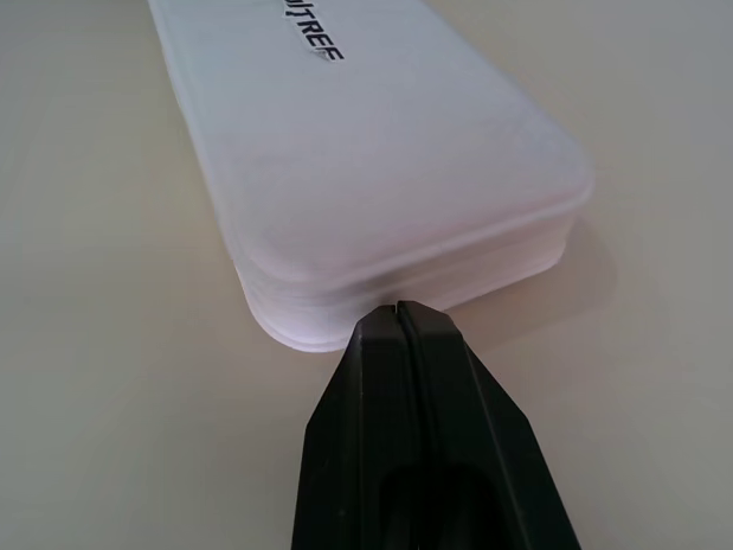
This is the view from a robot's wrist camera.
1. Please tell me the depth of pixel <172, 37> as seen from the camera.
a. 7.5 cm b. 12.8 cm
b
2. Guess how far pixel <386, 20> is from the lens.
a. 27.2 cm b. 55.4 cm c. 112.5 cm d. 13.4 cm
d
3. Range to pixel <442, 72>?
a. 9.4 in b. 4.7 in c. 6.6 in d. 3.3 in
b
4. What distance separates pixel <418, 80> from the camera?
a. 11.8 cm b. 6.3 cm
a
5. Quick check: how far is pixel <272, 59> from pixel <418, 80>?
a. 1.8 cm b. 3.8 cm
b
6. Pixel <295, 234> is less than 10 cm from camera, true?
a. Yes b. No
a
